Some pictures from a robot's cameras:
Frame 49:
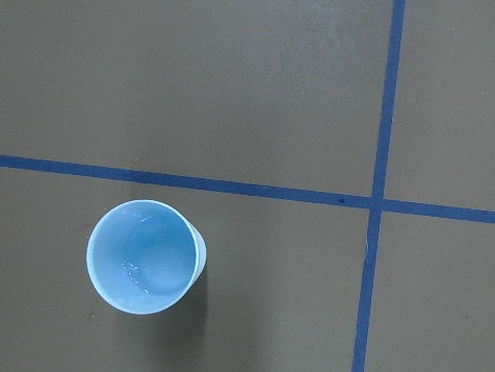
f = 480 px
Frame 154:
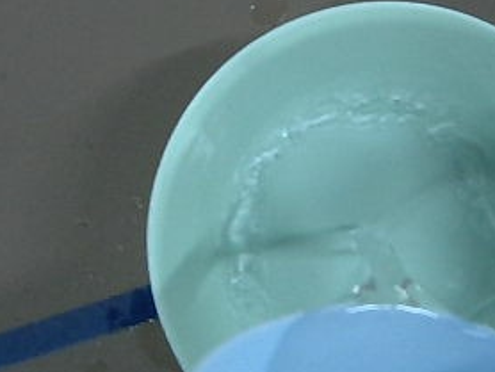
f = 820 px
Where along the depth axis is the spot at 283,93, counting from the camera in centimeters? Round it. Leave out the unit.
23
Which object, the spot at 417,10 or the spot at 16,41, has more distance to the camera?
spot at 16,41
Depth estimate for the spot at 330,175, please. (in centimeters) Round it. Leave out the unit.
24
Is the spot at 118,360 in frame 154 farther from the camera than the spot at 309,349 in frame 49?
nope
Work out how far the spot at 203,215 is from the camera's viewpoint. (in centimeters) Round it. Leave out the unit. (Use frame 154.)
23
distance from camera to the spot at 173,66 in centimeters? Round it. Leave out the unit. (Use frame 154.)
26
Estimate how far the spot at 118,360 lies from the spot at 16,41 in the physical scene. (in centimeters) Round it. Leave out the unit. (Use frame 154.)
10
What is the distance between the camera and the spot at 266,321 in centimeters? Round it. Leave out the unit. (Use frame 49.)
40
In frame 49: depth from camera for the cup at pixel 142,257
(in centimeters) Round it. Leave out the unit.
41
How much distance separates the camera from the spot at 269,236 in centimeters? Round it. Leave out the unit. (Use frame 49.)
41
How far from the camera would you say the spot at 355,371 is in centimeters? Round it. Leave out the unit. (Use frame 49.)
39
